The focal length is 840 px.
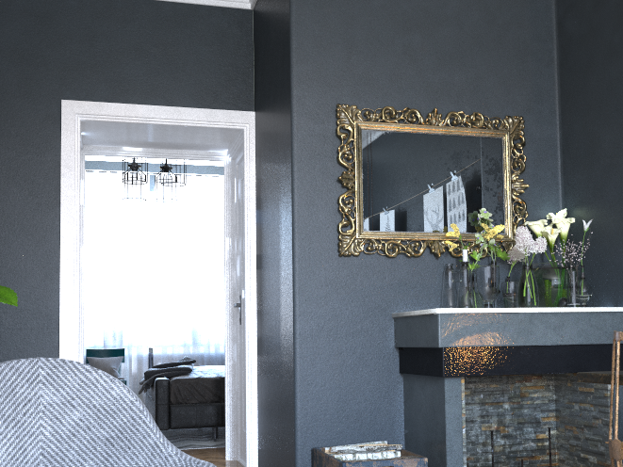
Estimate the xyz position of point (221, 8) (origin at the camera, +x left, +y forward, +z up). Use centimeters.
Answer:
(56, 539, 141)

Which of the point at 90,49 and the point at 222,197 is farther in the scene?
the point at 222,197

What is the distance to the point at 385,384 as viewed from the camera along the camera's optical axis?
4.14 m

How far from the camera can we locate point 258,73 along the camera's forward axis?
5.19 meters

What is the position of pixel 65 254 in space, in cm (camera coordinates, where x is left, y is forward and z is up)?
(142, 494, -13)

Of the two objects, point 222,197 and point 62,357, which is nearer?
point 62,357

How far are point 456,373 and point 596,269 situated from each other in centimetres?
106

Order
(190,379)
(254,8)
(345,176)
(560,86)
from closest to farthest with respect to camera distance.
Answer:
1. (345,176)
2. (560,86)
3. (254,8)
4. (190,379)

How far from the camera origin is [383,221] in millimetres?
4226

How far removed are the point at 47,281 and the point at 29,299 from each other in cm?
14

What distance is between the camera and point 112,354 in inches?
365

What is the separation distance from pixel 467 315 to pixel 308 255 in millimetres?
893

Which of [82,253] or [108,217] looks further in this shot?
[108,217]

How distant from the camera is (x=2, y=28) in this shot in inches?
200

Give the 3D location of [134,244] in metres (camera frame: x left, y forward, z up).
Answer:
(1.99, 9.59, -0.13)

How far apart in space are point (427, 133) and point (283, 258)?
3.25 feet

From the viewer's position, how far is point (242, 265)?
5.94 metres

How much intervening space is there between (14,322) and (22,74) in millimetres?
1443

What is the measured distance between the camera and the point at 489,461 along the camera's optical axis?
4.17m

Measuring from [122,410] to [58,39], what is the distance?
12.2 ft

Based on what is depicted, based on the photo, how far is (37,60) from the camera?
5.09 meters

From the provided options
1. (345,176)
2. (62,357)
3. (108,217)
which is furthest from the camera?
(108,217)

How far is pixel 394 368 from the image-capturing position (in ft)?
13.7
